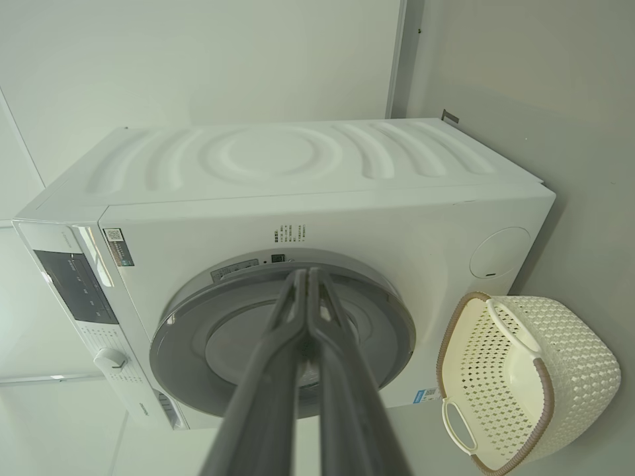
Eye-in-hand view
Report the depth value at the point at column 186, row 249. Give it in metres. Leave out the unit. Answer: 0.451
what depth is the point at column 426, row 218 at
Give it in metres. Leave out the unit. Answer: 0.482
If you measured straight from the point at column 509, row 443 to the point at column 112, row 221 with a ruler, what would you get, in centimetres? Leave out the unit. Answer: 72.9
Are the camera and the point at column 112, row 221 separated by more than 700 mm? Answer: No
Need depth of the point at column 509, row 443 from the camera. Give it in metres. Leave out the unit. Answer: 0.573
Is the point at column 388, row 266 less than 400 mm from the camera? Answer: No
